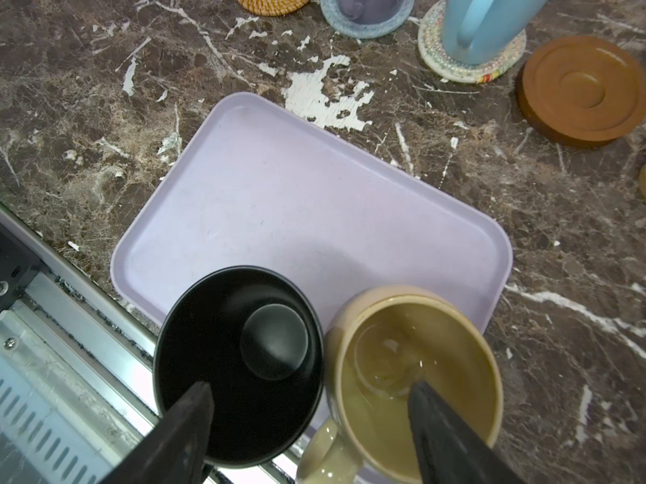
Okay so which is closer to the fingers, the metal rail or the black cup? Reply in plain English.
Go with the black cup.
